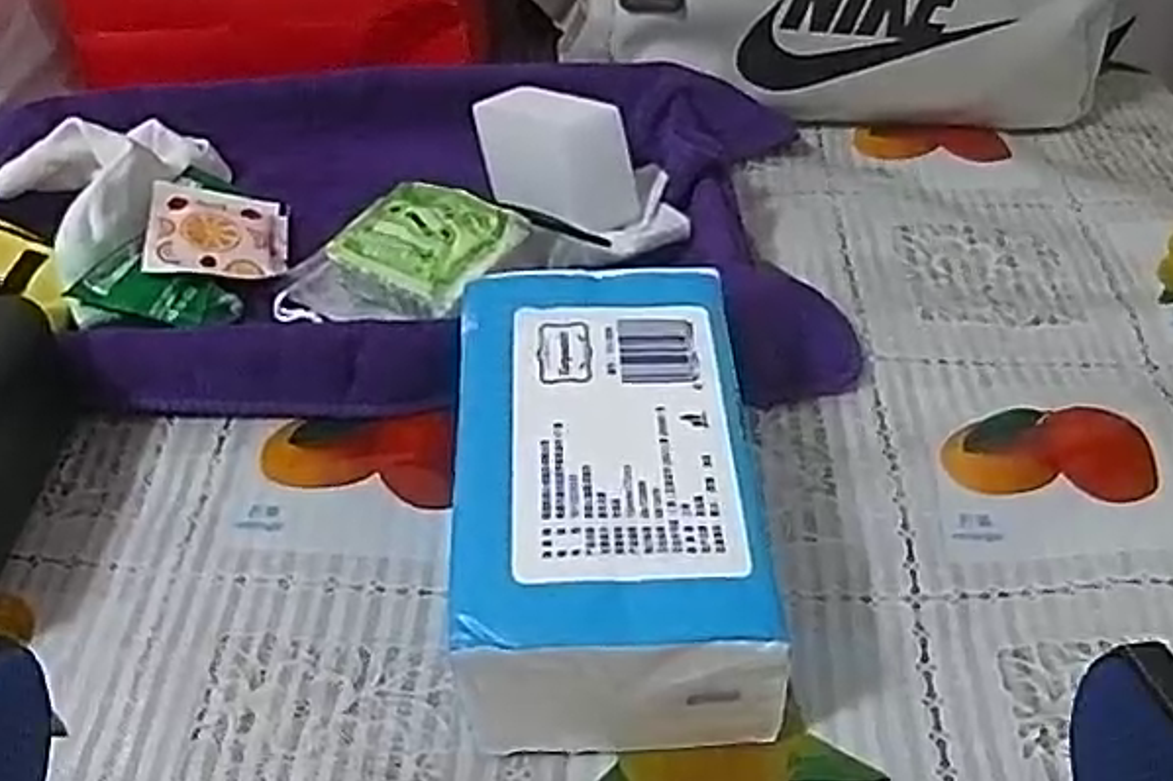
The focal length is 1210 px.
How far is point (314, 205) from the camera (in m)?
0.563
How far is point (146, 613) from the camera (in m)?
0.376
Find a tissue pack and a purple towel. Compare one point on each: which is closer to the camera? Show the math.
Tissue pack: pixel (618, 477), depth ≈ 34.3 cm
Purple towel: pixel (344, 360), depth ≈ 43.5 cm
Compare the depths: 34.3 < 43.5
Closer to the camera: tissue pack
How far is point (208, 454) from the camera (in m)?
0.434
